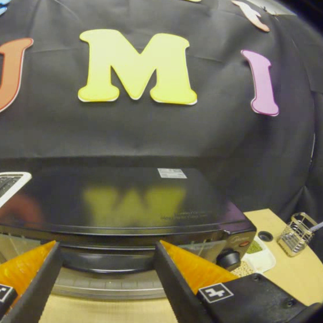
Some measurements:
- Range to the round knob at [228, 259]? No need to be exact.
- 0.20 meters
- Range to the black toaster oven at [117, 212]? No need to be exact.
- 0.20 meters
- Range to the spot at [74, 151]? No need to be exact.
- 0.48 meters
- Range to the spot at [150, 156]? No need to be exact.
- 0.54 meters
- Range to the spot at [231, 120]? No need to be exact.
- 0.58 meters
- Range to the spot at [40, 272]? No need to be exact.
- 0.07 meters
